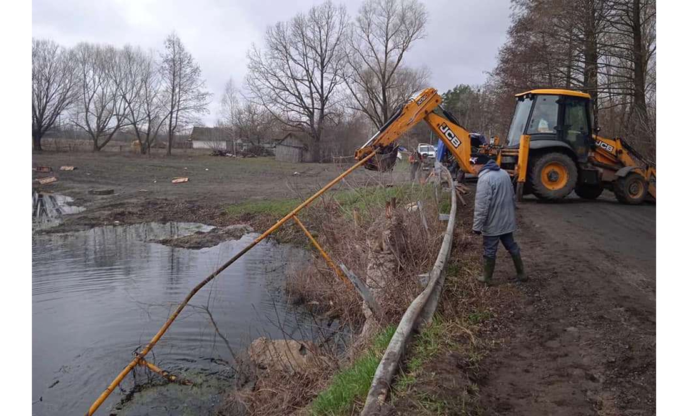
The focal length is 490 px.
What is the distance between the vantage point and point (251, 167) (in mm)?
38281

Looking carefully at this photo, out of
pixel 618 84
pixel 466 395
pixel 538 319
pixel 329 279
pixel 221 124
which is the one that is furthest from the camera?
pixel 221 124

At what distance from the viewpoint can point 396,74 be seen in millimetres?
54906

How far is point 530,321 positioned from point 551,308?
47cm

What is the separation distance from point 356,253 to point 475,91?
63.2 meters

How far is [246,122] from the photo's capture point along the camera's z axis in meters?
65.2

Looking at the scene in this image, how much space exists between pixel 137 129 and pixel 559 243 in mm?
54833

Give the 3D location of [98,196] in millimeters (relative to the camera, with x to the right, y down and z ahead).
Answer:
(-10474, -480, 20922)

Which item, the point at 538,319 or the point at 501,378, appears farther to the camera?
the point at 538,319

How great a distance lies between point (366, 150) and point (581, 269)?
449cm

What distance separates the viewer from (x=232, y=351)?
7.07m

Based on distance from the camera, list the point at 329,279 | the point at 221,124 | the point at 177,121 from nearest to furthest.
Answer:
the point at 329,279 → the point at 177,121 → the point at 221,124

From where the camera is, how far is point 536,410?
3.50 meters

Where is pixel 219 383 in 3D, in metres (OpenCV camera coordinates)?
(-1.62, 2.28, 6.37)

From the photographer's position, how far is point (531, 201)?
12398 millimetres

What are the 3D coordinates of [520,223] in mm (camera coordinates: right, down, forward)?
(3546, 315, 9875)

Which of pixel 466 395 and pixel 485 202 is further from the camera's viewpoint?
pixel 485 202

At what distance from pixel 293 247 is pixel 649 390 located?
1064cm

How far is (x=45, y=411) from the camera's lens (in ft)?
19.3

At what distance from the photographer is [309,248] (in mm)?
13016

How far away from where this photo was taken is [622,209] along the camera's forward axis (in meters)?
11.5

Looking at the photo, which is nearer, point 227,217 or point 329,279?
point 329,279

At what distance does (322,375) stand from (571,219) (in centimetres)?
705
